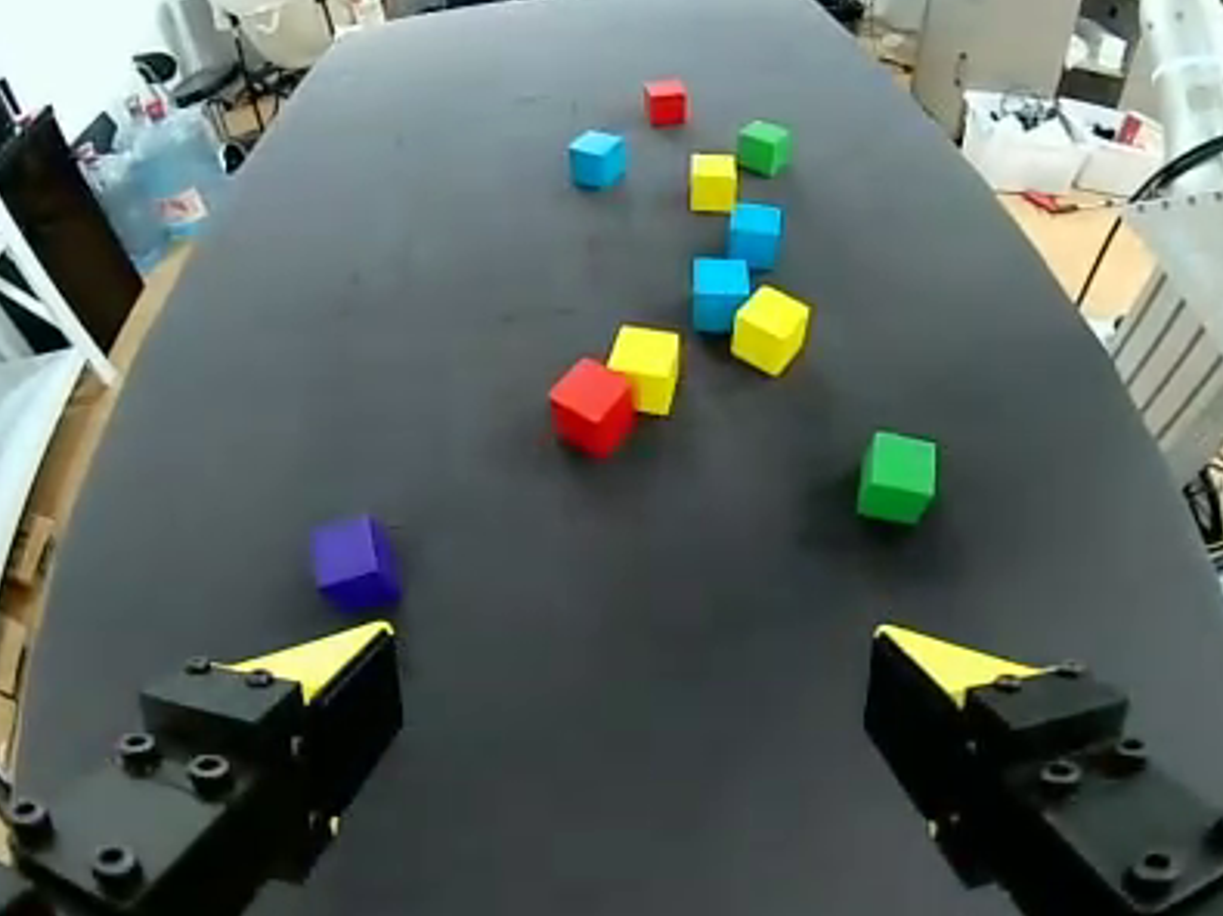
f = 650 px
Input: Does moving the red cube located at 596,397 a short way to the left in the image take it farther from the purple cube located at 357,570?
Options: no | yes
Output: no
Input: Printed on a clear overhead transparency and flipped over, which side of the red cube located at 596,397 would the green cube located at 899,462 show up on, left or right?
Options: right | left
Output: left
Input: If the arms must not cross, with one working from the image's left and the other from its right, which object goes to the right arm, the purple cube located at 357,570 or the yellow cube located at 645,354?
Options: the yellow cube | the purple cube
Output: the yellow cube
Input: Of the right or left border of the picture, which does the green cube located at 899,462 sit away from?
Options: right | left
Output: left
